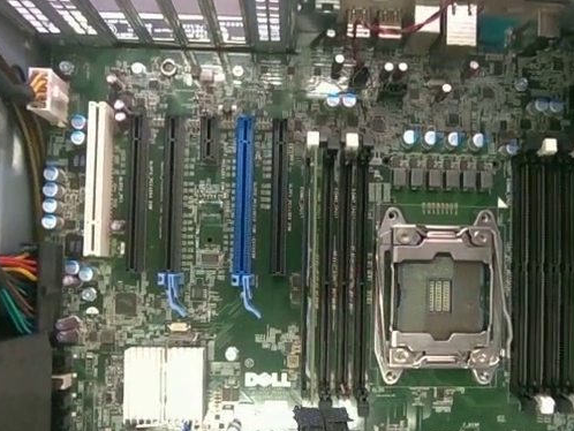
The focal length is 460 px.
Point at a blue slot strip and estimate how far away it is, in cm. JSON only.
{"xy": [240, 277], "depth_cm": 25.7}
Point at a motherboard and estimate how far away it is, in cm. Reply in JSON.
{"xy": [322, 226], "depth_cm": 26.7}
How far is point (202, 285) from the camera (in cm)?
26.5
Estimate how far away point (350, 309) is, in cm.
26.6
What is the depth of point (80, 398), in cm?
26.1
